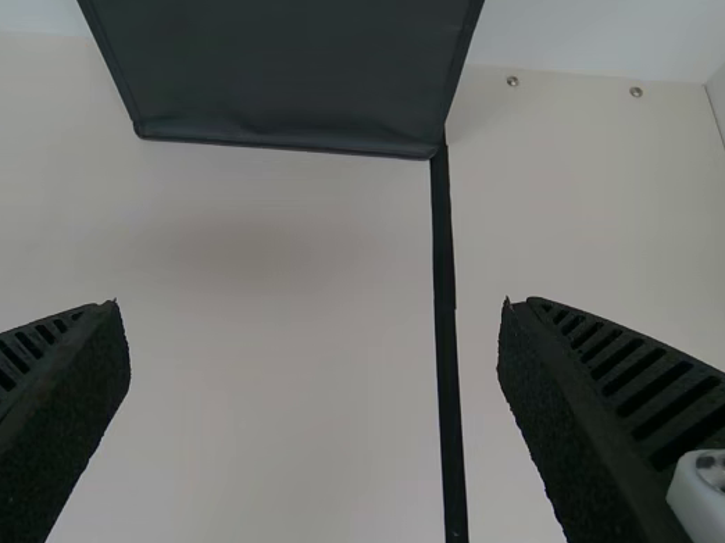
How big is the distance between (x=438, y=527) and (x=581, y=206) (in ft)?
1.084

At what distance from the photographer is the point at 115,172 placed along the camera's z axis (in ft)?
1.661

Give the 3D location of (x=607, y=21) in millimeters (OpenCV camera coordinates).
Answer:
(251, -256, 563)

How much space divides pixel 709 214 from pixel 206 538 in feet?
1.808

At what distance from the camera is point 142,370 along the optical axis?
429 millimetres

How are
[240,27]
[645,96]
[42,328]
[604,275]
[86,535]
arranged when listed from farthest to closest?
[645,96] → [604,275] → [240,27] → [86,535] → [42,328]

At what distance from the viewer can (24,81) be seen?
21.41 inches

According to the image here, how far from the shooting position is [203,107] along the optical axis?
1.612 ft

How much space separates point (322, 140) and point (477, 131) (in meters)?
0.164

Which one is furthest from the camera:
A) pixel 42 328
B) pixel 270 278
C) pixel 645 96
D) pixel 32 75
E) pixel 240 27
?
pixel 645 96

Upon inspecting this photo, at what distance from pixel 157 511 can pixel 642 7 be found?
24.91 inches

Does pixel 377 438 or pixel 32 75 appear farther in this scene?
pixel 32 75

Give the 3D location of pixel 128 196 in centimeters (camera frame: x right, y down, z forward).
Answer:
(-21.5, -6.9, 49.7)

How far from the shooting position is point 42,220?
1.569ft

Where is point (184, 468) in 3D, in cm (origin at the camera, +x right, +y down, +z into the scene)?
(-13.3, 14.7, 40.0)

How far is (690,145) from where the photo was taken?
1.940 feet

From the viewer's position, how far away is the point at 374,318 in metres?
0.467

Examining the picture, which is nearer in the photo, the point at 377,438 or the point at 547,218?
the point at 377,438

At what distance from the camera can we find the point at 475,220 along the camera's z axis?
0.521 metres

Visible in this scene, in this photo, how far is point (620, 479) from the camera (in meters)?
0.067

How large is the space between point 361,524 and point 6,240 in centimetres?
38.2
